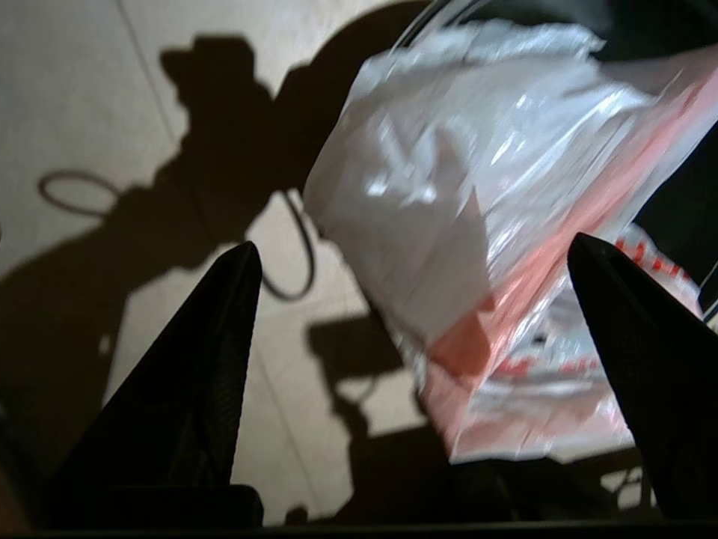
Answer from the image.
Relative to the camera, point 43,126 sits at a depth of 467mm.
The z-distance from the camera to point 274,205 is 517mm.
The range from the camera to point 292,113 is 488mm.
